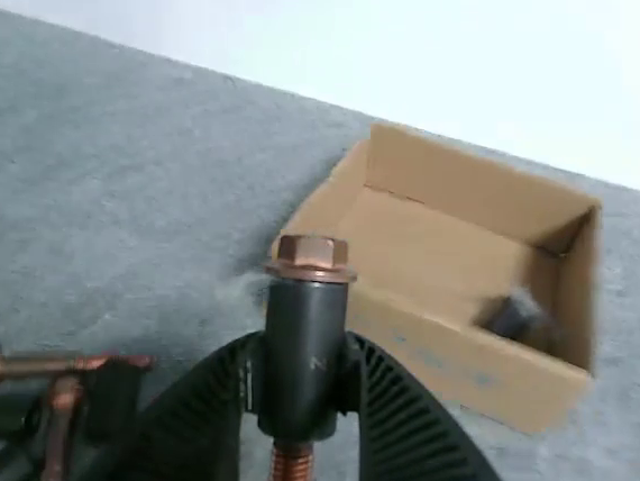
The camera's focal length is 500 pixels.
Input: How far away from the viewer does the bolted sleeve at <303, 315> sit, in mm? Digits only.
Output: 109
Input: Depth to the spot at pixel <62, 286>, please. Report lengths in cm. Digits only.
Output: 27.6
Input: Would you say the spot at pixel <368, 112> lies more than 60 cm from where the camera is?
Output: nope
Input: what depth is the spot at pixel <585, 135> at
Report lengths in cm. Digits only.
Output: 42.2
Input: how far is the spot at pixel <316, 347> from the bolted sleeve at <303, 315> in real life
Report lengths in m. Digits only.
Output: 0.008
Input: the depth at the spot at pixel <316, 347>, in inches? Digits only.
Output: 4.3
